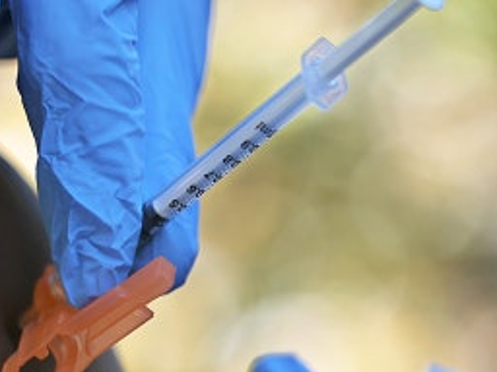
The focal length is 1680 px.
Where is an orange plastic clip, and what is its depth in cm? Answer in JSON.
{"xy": [84, 322], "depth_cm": 34.1}
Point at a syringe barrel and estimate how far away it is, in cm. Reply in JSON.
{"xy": [230, 152], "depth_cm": 34.5}
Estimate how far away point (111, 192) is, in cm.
34.2
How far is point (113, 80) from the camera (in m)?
0.344
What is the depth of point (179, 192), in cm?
34.7
